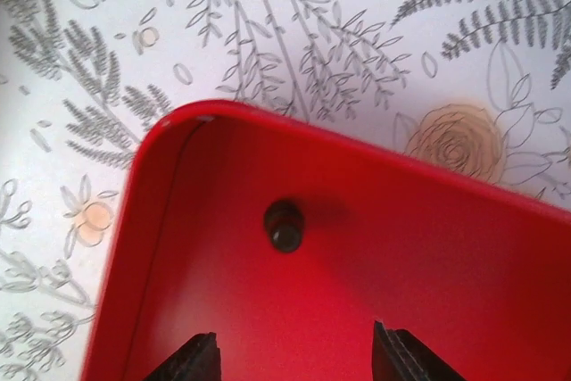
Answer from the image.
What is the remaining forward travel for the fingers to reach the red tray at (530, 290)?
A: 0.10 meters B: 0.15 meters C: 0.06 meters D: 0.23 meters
C
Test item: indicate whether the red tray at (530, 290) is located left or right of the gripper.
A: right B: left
A
